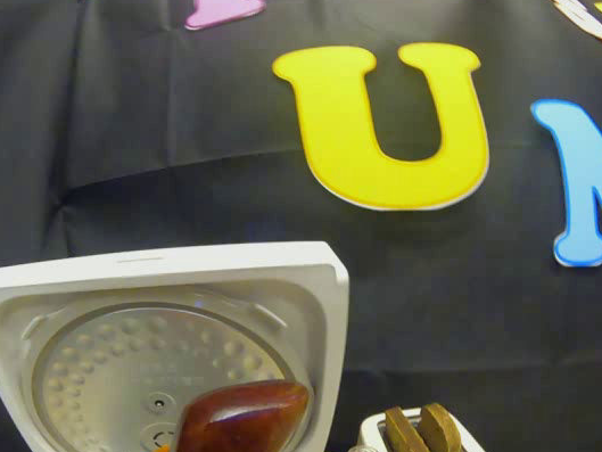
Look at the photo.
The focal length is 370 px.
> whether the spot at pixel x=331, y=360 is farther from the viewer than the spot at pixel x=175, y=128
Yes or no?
no
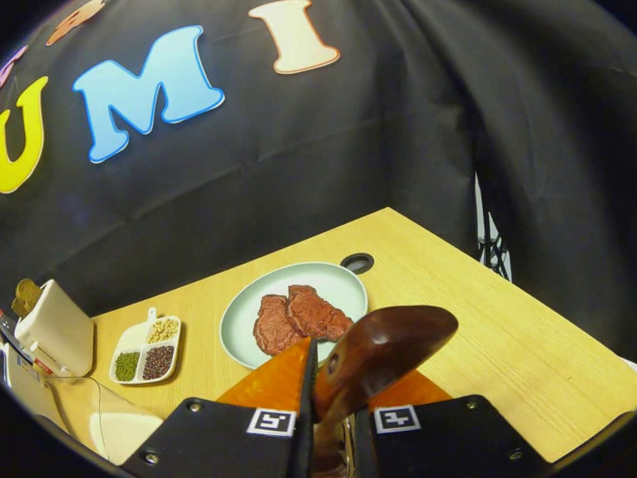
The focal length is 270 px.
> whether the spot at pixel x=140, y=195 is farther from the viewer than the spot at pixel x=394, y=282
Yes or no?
yes
